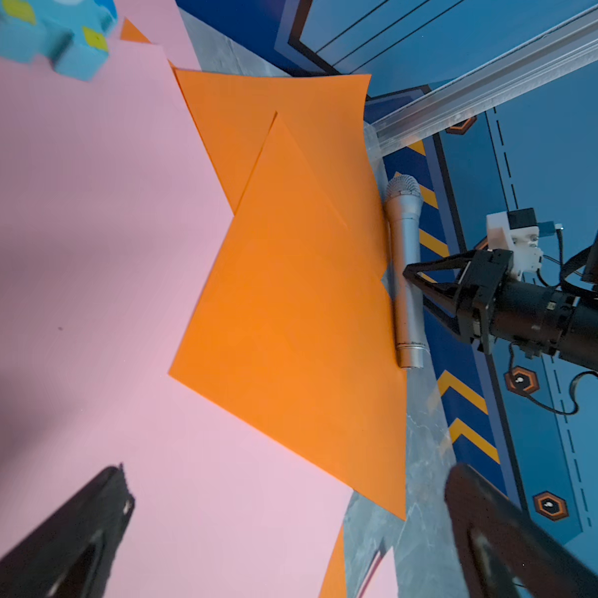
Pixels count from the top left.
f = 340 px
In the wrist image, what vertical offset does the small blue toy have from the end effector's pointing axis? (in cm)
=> Up 11.2 cm
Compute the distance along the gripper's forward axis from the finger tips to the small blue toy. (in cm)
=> About 8.0 cm
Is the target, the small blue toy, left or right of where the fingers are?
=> Left
